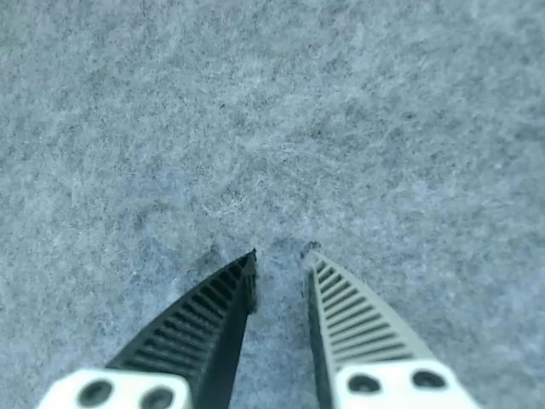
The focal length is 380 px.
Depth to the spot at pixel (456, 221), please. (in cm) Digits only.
11.0
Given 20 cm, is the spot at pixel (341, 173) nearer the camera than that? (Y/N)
Y.
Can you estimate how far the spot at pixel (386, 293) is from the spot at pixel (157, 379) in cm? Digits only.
7.3
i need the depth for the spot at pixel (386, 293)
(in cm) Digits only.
11.8
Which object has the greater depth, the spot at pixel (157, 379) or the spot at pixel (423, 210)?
spot at pixel (423, 210)
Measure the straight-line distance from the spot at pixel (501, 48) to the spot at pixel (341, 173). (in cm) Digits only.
5.5
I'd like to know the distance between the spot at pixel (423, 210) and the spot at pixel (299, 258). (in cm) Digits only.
4.2
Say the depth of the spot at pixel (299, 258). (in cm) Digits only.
12.9
